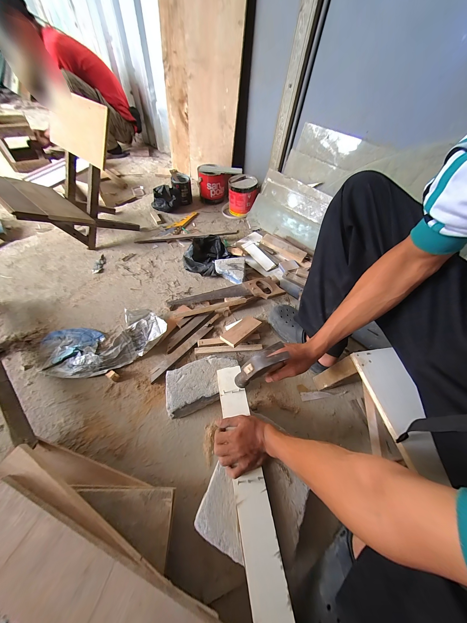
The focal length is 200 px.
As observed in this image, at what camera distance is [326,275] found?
51.4 cm

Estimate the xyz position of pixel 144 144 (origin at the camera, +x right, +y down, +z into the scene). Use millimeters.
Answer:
(-741, -1387, 1629)

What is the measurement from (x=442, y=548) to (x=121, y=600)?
1.534 feet

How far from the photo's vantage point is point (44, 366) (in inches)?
22.75

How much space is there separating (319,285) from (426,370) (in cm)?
27.8

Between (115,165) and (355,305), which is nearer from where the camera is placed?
(355,305)

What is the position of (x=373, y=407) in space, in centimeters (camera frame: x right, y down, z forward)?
(32.7, 22.5, 45.9)

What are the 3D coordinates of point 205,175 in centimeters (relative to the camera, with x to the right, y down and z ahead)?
(-15.1, -72.9, 105.2)

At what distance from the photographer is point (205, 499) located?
1.342ft

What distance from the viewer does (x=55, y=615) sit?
0.985ft

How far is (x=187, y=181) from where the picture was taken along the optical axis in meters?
1.069

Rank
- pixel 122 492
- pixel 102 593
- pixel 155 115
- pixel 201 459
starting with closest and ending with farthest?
1. pixel 102 593
2. pixel 122 492
3. pixel 201 459
4. pixel 155 115

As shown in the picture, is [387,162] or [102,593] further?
[387,162]

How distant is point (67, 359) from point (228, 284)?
0.594 meters

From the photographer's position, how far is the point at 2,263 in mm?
799

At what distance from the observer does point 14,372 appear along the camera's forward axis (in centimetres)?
57.7

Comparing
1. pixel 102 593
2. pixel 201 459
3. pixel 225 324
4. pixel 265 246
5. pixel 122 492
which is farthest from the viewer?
pixel 265 246

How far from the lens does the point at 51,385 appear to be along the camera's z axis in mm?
565

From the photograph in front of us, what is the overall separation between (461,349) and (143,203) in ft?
4.417

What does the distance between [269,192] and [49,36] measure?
1268 mm

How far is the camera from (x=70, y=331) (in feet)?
2.133

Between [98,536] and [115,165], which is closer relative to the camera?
[98,536]

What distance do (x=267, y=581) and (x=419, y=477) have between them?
14.28 inches
